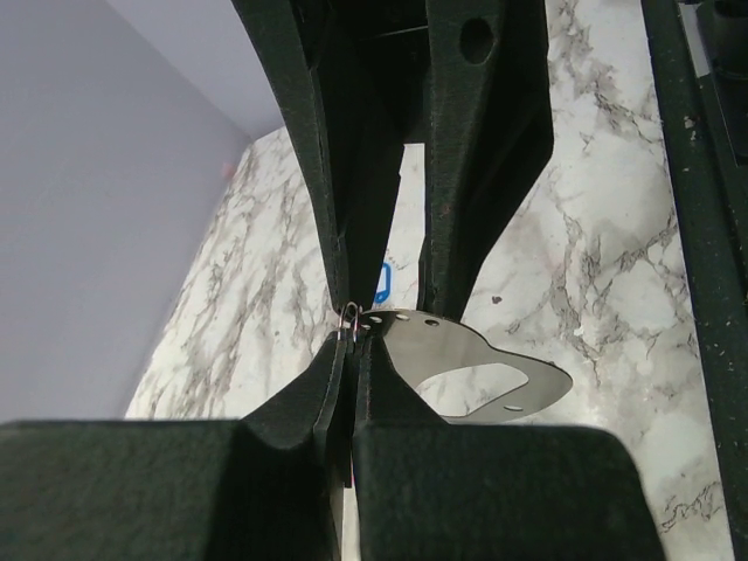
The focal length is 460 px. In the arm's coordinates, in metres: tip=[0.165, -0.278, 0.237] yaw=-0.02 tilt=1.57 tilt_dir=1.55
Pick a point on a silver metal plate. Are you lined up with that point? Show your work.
Silver metal plate: at (427, 345)
Spot straight below the gripper: (570, 499)
Error right in the picture ≈ 0.017 m, after correcting for the viewing angle (in raw pixels, the point is left of the landing spot)
Error up in the picture ≈ 0.002 m
Picture right, in the arm's axes = (cos(yaw), sin(yaw)) = (cos(-0.02), sin(-0.02)) = (1.000, -0.020)
Picture up, in the arm's axes = (-sin(yaw), cos(yaw)) = (0.020, 1.000)
Move = error right · picture right + error up · picture up = 0.017 · (1.000, -0.020) + 0.002 · (0.020, 1.000) = (0.017, 0.002) m
Goal = tip + move = (0.165, -0.278) + (0.017, 0.002) = (0.182, -0.276) m
Distance to move = √(0.017² + 0.002²) = 0.017 m
Lined up (within 0.02 m)? 0.017 < 0.02, so yes
